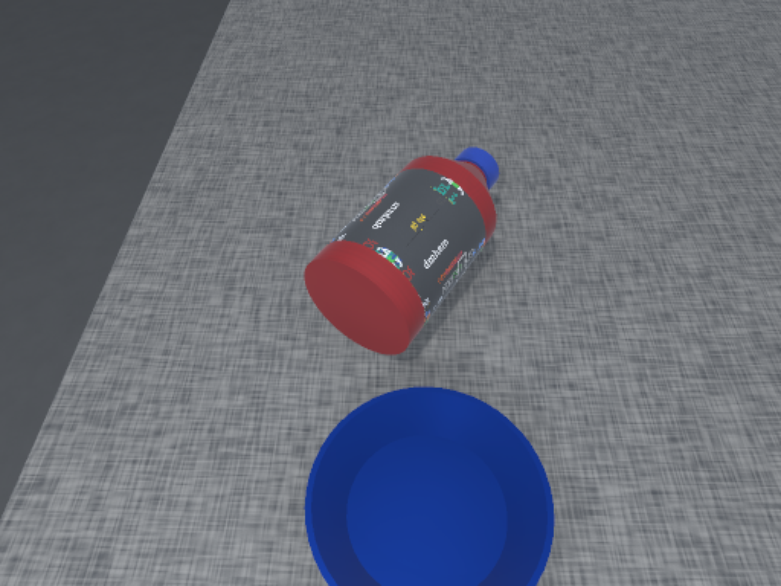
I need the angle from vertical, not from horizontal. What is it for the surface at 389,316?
About 0 deg.
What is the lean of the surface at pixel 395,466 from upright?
About 90 deg.
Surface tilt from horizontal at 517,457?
About 56 deg.
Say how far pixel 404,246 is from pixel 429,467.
About 10.9 cm.
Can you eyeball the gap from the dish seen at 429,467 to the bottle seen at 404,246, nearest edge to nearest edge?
About 2.3 cm.
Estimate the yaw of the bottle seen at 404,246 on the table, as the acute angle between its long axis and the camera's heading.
About 34 deg.
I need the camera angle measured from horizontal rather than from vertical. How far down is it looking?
About 52 deg.
